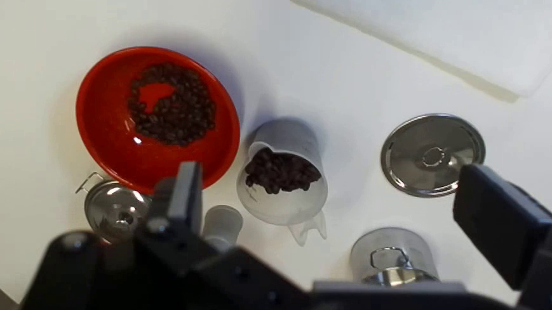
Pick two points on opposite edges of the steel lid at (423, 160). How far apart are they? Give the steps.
Real size ≈ 9.6 cm
Opposite edges: (397, 188), (463, 120)
Apparent size = sqrt((463 - 397)^2 + (188 - 120)^2) = 95 px
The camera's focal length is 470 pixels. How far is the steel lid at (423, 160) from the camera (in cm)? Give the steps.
Distance from the camera = focal length * real size / apparent size = 470 * 9.6 / 95 = 47.5 cm
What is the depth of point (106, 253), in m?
0.109
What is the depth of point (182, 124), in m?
0.496
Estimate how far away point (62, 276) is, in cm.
9.7
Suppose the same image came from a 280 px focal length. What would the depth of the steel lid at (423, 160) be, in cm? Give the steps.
Distance from the camera = focal length * real size / apparent size = 280 * 9.6 / 95 = 28.3 cm
